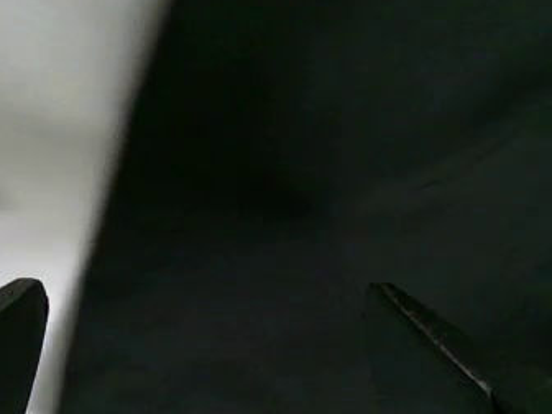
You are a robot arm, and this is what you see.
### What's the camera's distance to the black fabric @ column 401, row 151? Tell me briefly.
The black fabric @ column 401, row 151 is at a depth of 18.6 cm.

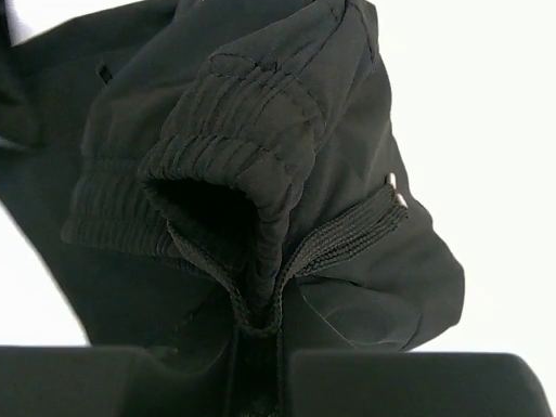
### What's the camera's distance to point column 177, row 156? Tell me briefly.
Point column 177, row 156 is at a depth of 10.8 cm.

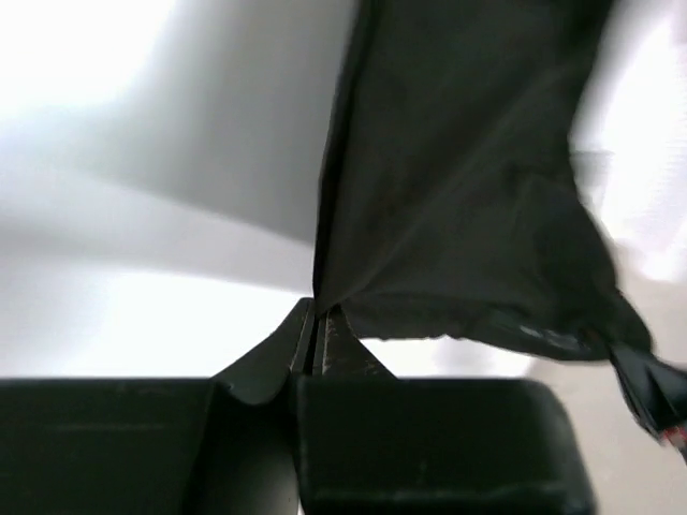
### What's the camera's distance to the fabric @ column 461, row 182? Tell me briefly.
The fabric @ column 461, row 182 is at a depth of 42.5 cm.

